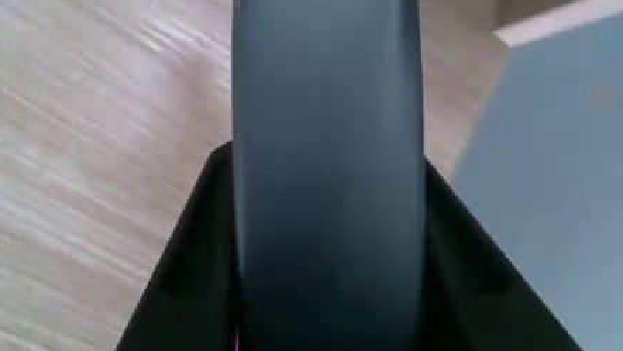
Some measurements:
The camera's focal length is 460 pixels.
<question>Quick one: pixel x=212, y=317 or pixel x=117, y=171, which is farther out from the camera?</question>
<answer>Pixel x=117, y=171.</answer>
<question>Could you work out the distance between pixel x=245, y=245 and pixel x=110, y=302? No need to be exact.</question>
<answer>About 6 inches.</answer>
<question>I'd like the distance from the camera to pixel x=164, y=230. No need to be exact.</question>
<answer>About 8 inches.</answer>
<question>is pixel x=68, y=42 further away than 5 inches from cam
(yes/no)</question>
<answer>Yes.</answer>
<question>If you measured from the camera, how much farther would pixel x=120, y=21 be than pixel x=245, y=245? No need to be exact.</question>
<answer>About 4 inches.</answer>
<question>how far pixel x=120, y=21 from pixel x=212, y=317
No need to be exact.</question>
<answer>About 6 inches.</answer>
